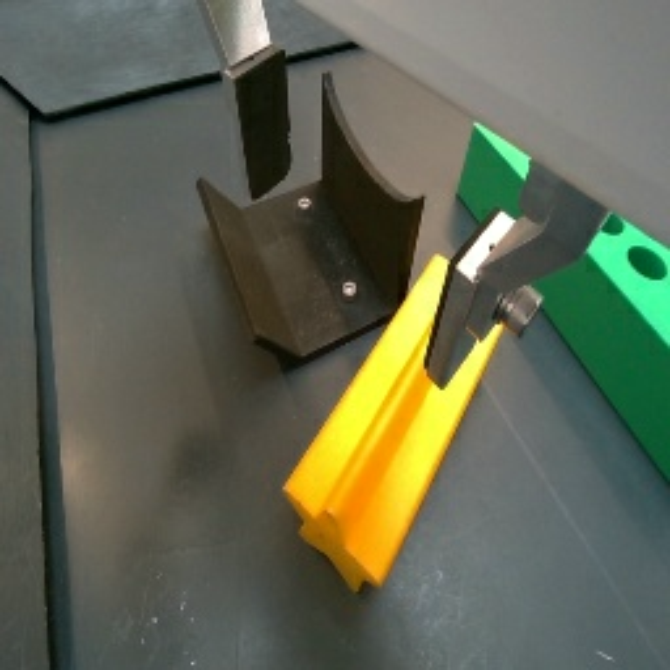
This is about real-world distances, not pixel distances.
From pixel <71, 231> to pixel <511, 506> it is 33.8 cm.
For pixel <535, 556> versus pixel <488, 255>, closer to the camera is pixel <488, 255>.
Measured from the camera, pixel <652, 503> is 22.2 cm away.
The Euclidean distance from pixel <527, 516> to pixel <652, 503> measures 7.2 cm.
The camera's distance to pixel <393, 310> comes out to 27.5 cm.
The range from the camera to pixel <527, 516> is 21.7 cm.
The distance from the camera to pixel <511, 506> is 22.0 cm.
